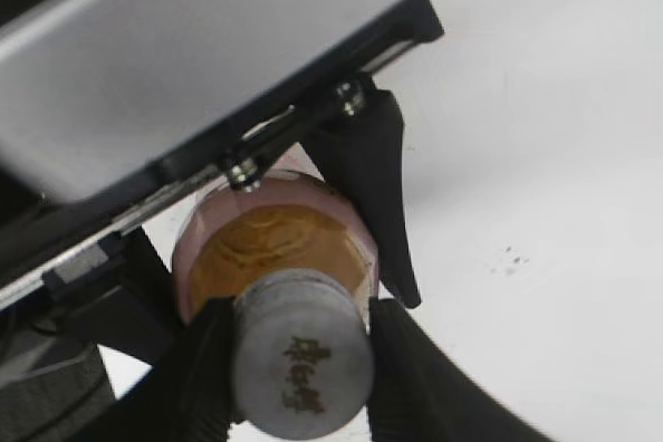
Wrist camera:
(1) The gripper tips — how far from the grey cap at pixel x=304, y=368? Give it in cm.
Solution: 1.9 cm
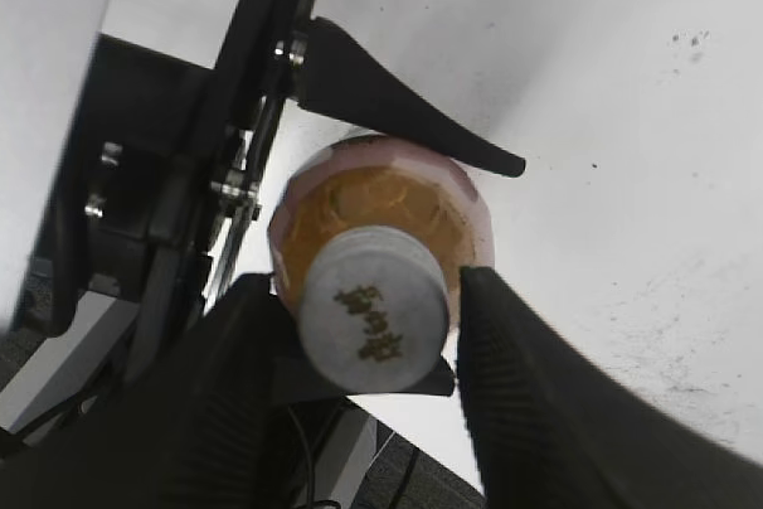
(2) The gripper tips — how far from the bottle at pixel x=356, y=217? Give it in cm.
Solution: 3.0 cm
